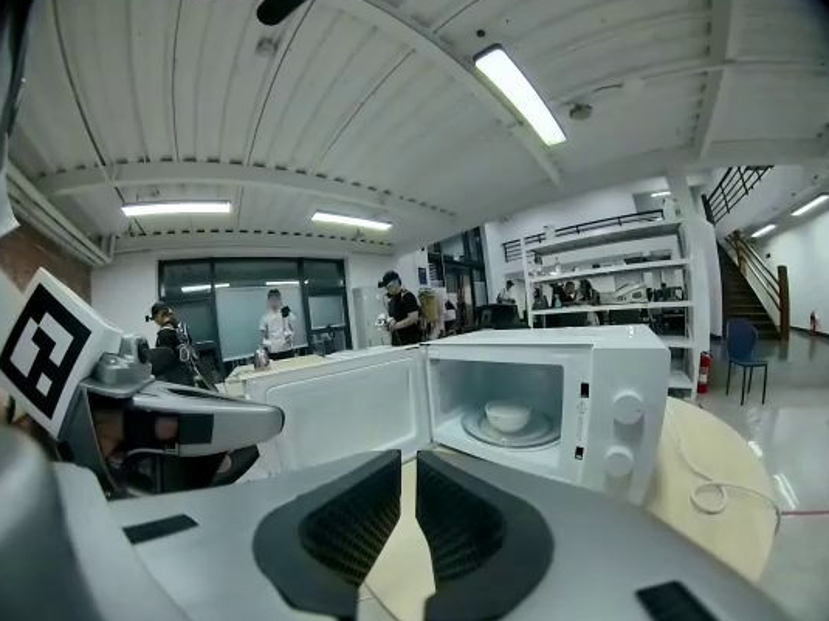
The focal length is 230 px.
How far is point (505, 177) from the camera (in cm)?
268.6
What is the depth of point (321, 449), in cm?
39.3
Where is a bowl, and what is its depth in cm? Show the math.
Pixel: (505, 417)
Edges: (485, 414), (527, 421)
Apparent size = sqrt((527 - 485)^2 + (421 - 414)^2) = 43 px
Actual size: about 8.7 cm
Distance from the camera = focal length * actual size / apparent size = 230 * 8.7 / 43 = 46.5 cm
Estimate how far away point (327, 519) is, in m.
0.06
